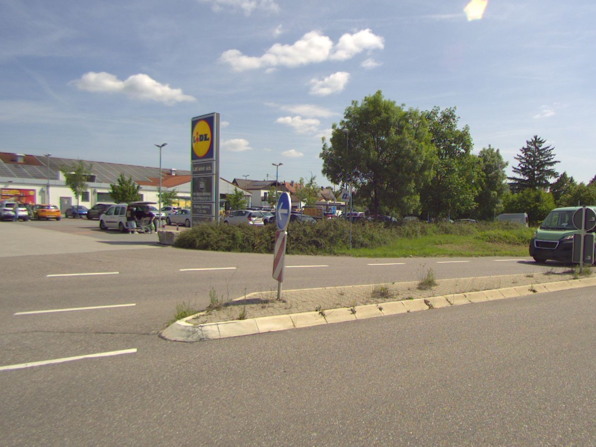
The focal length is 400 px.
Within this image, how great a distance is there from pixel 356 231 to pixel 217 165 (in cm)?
722

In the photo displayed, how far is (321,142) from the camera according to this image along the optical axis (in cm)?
2398

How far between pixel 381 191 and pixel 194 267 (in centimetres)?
1347

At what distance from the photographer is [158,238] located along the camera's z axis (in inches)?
723

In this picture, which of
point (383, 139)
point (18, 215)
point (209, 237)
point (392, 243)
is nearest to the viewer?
point (209, 237)

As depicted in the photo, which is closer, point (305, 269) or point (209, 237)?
point (305, 269)

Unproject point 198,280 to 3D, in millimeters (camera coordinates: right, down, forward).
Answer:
(-2161, 1202, 8939)

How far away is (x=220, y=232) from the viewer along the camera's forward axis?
16890 millimetres

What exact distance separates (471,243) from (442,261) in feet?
27.7

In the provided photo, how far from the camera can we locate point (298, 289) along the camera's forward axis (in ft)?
22.9

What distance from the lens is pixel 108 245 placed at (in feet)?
53.0

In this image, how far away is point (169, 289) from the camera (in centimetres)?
812

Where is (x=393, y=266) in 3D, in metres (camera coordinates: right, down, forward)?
(2.90, 1.26, 11.79)

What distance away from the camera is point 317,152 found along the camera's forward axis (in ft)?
79.9

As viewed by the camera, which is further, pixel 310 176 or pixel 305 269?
pixel 310 176

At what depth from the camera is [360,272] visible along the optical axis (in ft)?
33.9

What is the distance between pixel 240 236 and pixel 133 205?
46.0ft

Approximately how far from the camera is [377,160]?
69.3 ft

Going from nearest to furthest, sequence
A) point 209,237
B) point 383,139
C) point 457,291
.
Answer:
1. point 457,291
2. point 209,237
3. point 383,139

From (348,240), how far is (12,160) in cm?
6400

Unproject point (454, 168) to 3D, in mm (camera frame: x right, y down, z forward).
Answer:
(11461, -3894, 28133)

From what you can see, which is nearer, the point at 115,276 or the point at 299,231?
the point at 115,276

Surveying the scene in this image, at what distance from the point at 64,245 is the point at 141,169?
6470 cm
